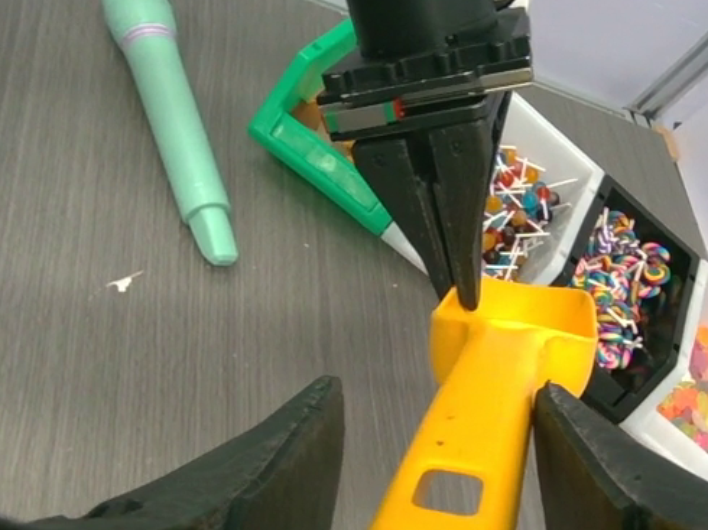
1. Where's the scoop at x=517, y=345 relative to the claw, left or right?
right
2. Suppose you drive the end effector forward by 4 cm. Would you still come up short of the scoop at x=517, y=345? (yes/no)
no
